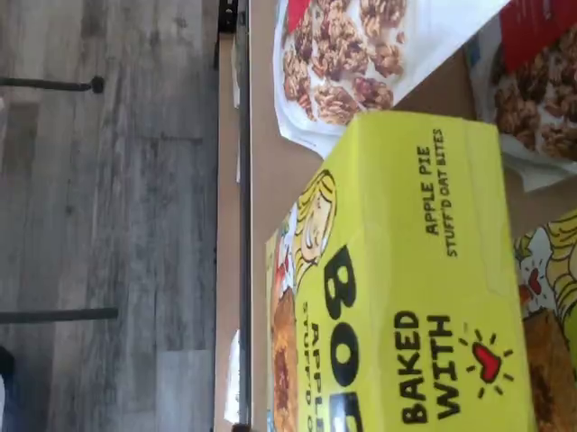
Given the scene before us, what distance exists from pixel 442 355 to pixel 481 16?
117 mm

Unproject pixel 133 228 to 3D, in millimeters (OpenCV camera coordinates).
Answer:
(-309, 4, 1037)

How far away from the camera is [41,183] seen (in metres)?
1.035

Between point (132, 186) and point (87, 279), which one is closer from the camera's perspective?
point (87, 279)

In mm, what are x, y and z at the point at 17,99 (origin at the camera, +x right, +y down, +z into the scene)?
(-551, -250, 1082)

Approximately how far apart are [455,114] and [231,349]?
623 millimetres

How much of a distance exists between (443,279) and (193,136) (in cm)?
102.1

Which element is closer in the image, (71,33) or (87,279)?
(87,279)

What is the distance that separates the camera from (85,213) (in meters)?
1.030

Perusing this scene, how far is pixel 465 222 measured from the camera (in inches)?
6.29

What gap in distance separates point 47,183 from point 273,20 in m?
0.821

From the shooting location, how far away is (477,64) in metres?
0.354

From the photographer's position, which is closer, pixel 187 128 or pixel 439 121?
pixel 439 121

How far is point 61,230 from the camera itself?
1013 mm

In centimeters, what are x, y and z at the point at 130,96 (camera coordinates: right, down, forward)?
(-34.2, -26.6, 112.5)

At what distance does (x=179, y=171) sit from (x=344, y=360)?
0.975 m

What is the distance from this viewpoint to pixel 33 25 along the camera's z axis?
1.140m

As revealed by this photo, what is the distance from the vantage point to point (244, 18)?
0.381 m

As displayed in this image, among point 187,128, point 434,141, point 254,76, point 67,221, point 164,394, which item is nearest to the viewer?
point 434,141

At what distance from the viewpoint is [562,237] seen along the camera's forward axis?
0.804 feet

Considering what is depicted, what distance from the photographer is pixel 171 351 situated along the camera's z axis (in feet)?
3.207

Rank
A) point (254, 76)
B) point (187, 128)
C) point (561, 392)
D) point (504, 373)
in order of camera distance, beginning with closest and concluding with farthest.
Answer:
point (504, 373), point (561, 392), point (254, 76), point (187, 128)

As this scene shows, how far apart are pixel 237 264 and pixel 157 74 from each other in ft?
1.531
